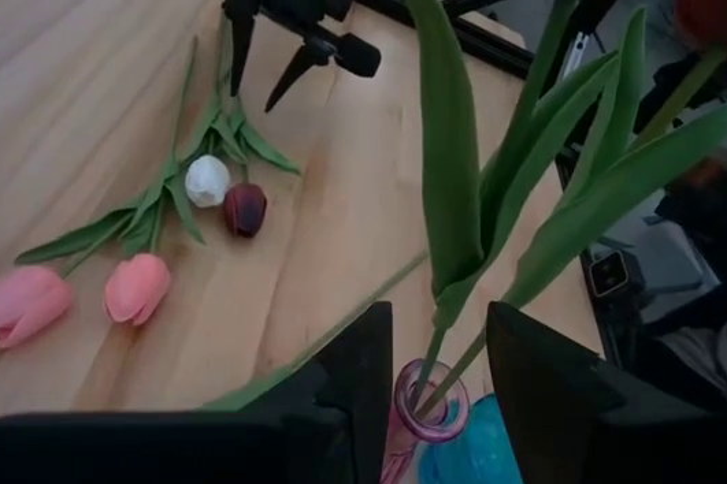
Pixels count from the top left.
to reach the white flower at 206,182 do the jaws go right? no
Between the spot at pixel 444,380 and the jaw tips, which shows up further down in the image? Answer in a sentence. In the image, the spot at pixel 444,380 appears further down.
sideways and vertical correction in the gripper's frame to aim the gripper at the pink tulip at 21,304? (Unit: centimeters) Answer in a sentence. To line the gripper up with the pink tulip at 21,304 in its own frame, it should move 23.1 centimeters left and 6.2 centimeters down.
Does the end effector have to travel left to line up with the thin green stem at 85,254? yes
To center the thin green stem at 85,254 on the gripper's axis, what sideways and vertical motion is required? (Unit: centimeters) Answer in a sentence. To line the gripper up with the thin green stem at 85,254 in its own frame, it should move 23.0 centimeters left and 5.3 centimeters down.
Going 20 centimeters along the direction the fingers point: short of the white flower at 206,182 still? yes
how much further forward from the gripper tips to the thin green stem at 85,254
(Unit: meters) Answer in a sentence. Counting only the direction the gripper points, the thin green stem at 85,254 is ahead of the jaw tips by 0.186 meters.
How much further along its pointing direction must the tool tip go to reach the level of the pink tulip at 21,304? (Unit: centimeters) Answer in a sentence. To be level with the pink tulip at 21,304, the gripper must still advance 13.0 centimeters.
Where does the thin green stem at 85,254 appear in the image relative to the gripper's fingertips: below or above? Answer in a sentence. The thin green stem at 85,254 appears above the gripper's fingertips in the image.
